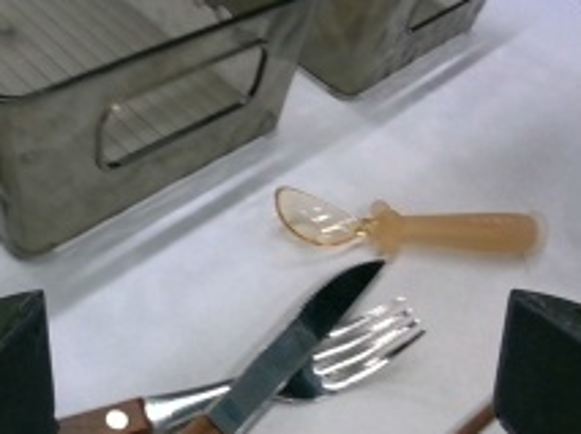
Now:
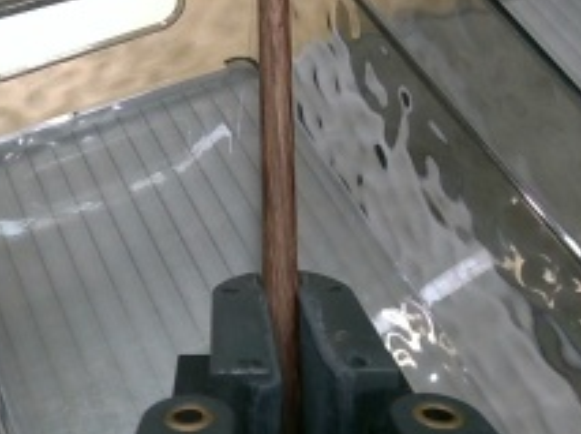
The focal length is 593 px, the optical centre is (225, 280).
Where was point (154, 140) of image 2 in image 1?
out of view
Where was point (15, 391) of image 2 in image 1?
out of view
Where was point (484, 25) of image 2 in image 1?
out of view
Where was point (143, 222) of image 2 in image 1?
out of view
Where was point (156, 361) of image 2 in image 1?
out of view
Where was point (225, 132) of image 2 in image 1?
out of view
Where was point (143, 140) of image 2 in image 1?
out of view
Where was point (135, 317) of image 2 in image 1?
out of view
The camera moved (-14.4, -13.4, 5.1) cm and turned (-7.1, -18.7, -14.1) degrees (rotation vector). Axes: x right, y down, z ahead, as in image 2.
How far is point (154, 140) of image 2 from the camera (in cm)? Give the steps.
In image 1: out of view, so can't triangulate
Depth by eye ~ 24.7 cm
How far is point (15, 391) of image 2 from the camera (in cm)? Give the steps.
In image 1: out of view, so can't triangulate
Depth by eye ~ 19.8 cm
